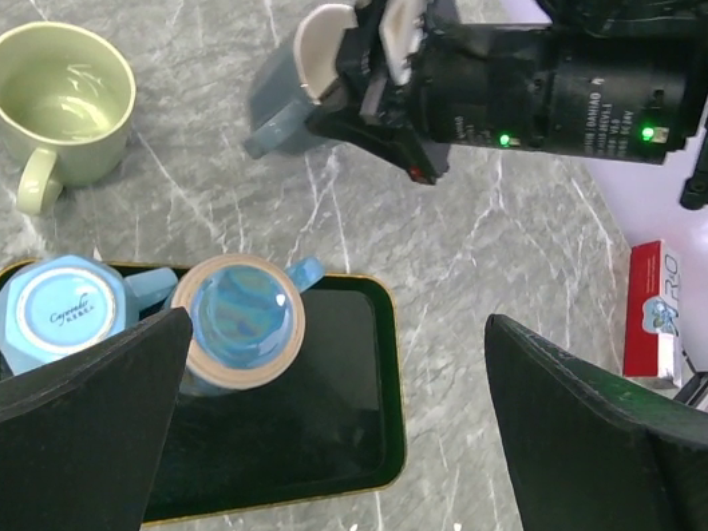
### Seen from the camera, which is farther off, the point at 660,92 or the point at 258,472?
The point at 258,472

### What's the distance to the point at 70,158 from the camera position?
34 cm

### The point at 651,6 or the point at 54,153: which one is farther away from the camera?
The point at 54,153

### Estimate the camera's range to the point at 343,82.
24 cm

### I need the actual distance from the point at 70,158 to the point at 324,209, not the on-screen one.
23 cm

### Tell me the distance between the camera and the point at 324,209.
50 cm

